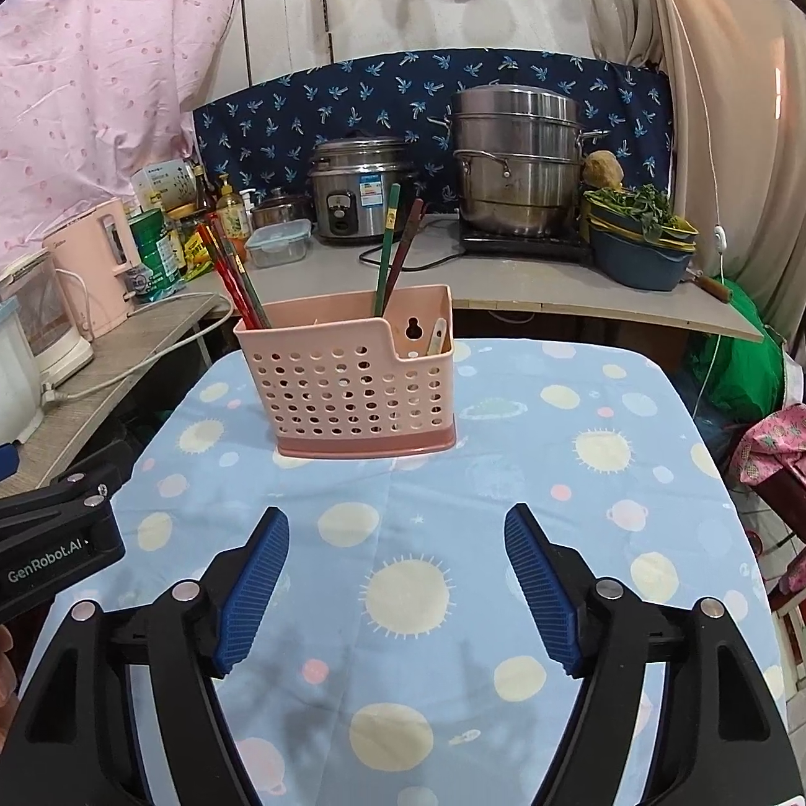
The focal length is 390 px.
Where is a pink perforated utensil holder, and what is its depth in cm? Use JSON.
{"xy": [354, 385], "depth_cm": 32.5}
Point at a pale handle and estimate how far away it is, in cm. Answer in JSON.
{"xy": [436, 338], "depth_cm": 35.2}
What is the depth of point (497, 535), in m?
0.291
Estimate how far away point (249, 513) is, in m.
0.333
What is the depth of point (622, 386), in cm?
42.4
